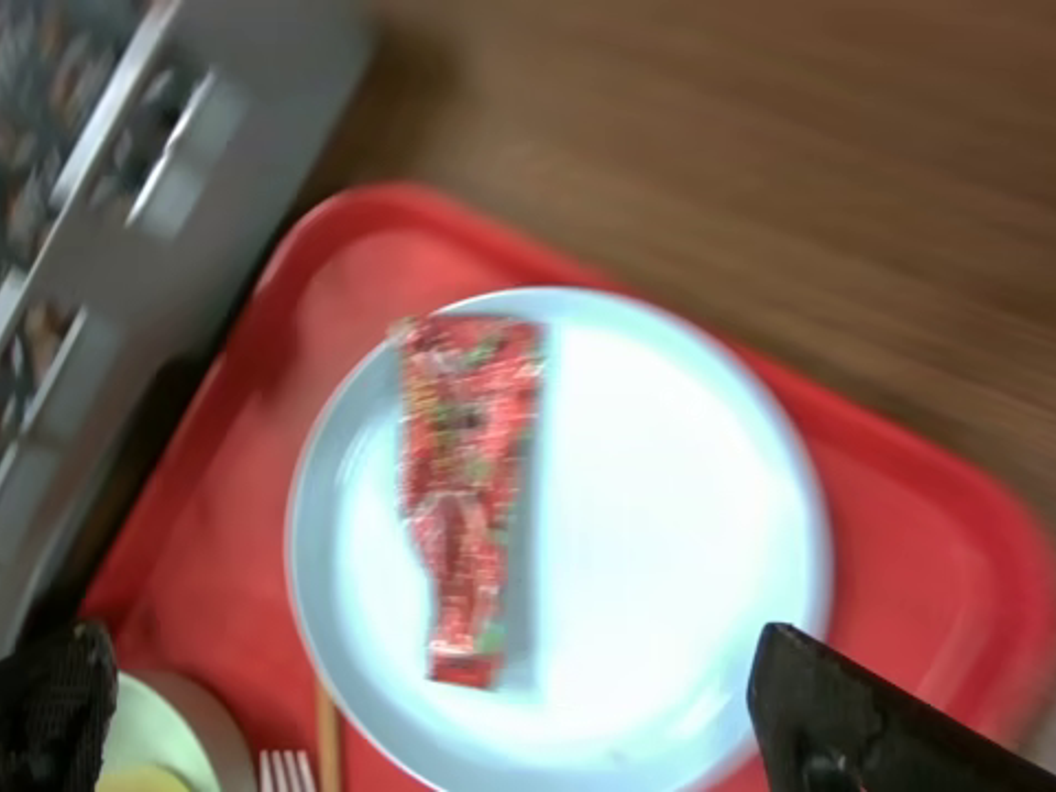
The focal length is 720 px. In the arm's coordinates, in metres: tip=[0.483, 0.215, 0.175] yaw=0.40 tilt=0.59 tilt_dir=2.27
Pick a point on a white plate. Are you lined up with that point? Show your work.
White plate: at (658, 529)
Where the gripper would land: (523, 549)
Offset right in the picture ≈ 0.048 m
Offset up in the picture ≈ 0.009 m
Picture right, in the arm's axes = (cos(yaw), sin(yaw)) = (cos(0.40), sin(0.40)) = (0.921, 0.389)
Picture up, in the arm's axes = (-sin(yaw), cos(yaw)) = (-0.389, 0.921)
Move = offset right · picture right + offset up · picture up = 0.048 · (0.921, 0.389) + 0.009 · (-0.389, 0.921) = (0.041, 0.027) m
Goal = tip + move = (0.483, 0.215) + (0.041, 0.027) = (0.524, 0.242) m
Length of the move = √(0.041² + 0.027²) = 0.049 m
Lined up (within 0.02 m)? 0.049 ≥ 0.02, so no
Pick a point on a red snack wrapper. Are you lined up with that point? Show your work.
Red snack wrapper: at (471, 496)
Where the gripper would land: (523, 549)
Offset right in the picture ≈ -0.018 m
Offset up in the picture ≈ 0.019 m
Picture right, in the arm's axes = (cos(yaw), sin(yaw)) = (cos(0.40), sin(0.40)) = (0.921, 0.389)
Picture up, in the arm's axes = (-sin(yaw), cos(yaw)) = (-0.389, 0.921)
Move = offset right · picture right + offset up · picture up = -0.018 · (0.921, 0.389) + 0.019 · (-0.389, 0.921) = (-0.024, 0.010) m
Goal = tip + move = (0.483, 0.215) + (-0.024, 0.010) = (0.459, 0.225) m
Length of the move = √((-0.024)² + 0.010²) = 0.026 m
Lined up (within 0.02 m)? 0.026 ≥ 0.02, so no
